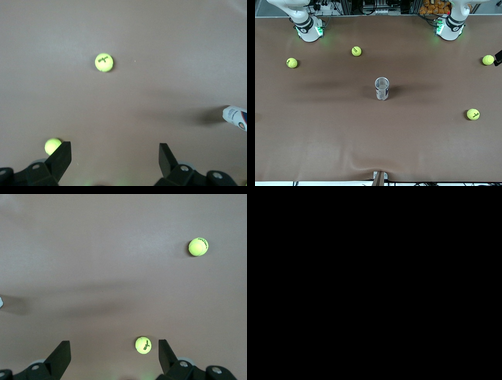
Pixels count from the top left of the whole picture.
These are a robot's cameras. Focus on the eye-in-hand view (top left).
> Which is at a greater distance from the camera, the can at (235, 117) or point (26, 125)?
Point (26, 125) sits farther back.
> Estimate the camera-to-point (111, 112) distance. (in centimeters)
64.5 cm from the camera.
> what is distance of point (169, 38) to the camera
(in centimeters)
Estimated at 59.3 cm.
